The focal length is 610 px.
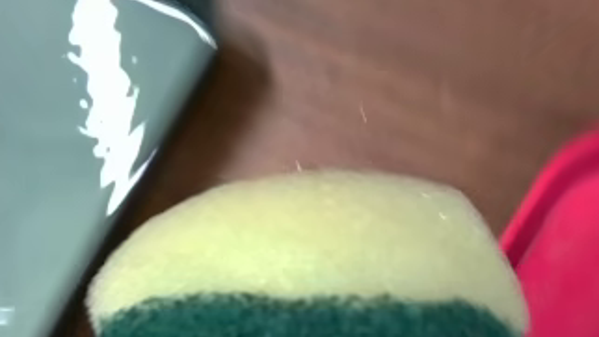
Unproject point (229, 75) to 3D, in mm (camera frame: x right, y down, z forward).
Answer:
(-29, -38, 256)

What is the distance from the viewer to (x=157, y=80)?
9.92 inches

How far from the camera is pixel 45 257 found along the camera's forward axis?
238 millimetres

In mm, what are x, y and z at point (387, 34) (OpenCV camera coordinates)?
(36, -55, 258)

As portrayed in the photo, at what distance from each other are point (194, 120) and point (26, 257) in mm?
88

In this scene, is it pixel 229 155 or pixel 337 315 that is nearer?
pixel 337 315

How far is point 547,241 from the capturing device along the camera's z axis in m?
0.235

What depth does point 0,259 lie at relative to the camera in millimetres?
239

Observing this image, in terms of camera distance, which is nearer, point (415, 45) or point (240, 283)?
point (240, 283)

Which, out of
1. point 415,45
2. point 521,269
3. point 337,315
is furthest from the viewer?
point 415,45

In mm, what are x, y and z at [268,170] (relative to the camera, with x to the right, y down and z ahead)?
(-13, 1, 247)

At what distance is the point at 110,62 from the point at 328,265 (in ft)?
0.705

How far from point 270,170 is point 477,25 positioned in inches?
4.11

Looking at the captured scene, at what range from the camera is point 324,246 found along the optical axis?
6.5 centimetres

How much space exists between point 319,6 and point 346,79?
0.111 ft

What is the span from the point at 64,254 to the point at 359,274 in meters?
0.204

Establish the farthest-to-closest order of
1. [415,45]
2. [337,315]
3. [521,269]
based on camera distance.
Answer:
[415,45] > [521,269] > [337,315]

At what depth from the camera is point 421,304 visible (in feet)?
0.207

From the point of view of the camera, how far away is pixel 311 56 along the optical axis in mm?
257

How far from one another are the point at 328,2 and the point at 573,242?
0.455 ft

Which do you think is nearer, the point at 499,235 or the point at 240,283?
the point at 240,283

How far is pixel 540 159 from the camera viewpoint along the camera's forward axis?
245mm

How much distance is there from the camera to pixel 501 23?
25.8 cm
